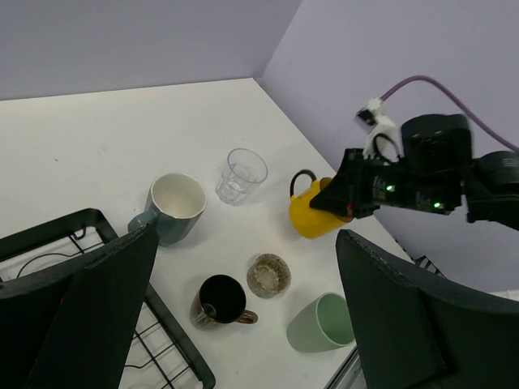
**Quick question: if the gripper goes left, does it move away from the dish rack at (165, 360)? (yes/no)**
no

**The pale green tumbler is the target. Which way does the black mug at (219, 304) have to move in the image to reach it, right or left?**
right

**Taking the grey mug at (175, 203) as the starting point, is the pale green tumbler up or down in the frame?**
down

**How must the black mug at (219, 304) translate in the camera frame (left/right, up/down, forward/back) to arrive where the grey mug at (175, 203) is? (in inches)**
left: 2.8 in / up: 6.0 in / forward: 0.9 in

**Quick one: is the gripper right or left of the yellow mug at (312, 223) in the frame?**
left

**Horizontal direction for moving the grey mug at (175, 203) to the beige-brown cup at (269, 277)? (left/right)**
right

